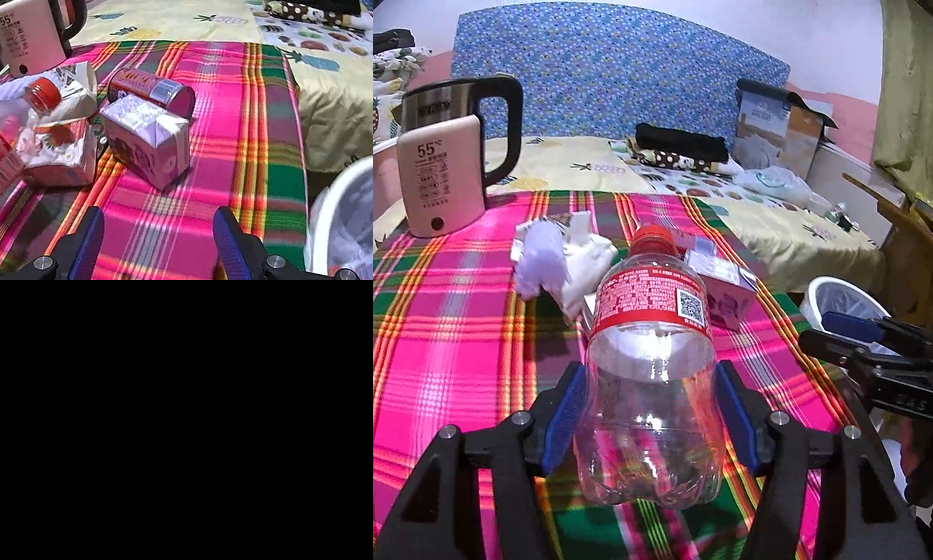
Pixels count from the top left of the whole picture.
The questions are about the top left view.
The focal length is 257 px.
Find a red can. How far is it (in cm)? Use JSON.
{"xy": [152, 90], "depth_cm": 23.6}
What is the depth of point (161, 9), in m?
0.969
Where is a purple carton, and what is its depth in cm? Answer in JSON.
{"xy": [150, 140], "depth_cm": 17.9}
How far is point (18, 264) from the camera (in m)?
0.169
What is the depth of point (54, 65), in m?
0.459
